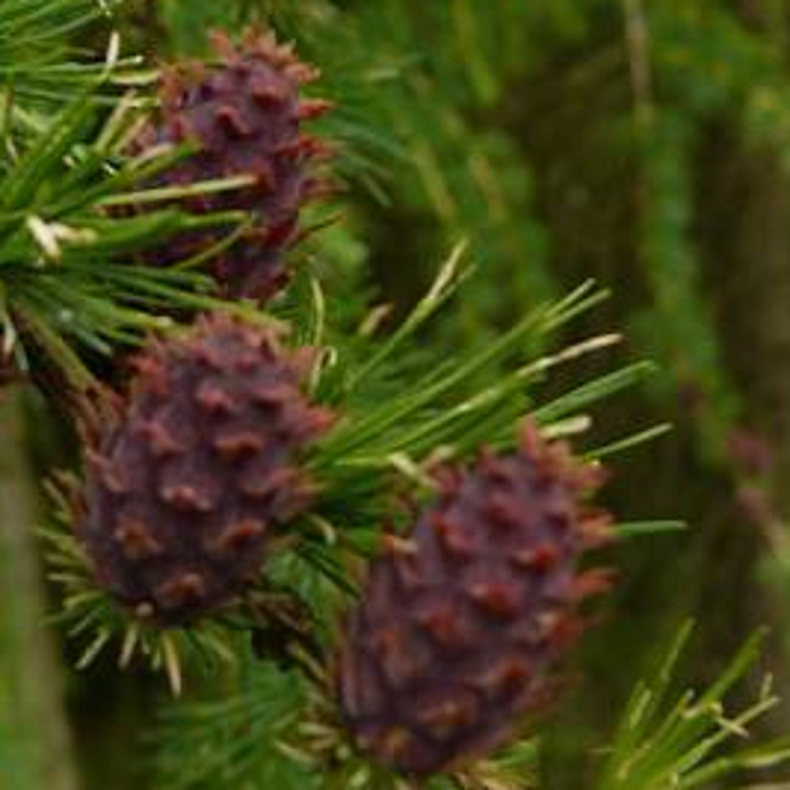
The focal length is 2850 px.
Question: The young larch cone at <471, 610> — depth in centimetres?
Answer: 21.1 cm

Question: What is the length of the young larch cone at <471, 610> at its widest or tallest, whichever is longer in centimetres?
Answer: 2.7 cm

